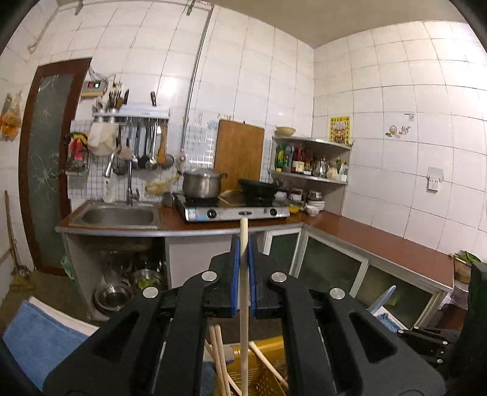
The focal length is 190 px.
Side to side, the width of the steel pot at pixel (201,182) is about 232 mm.
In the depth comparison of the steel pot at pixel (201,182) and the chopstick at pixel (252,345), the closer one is the chopstick.
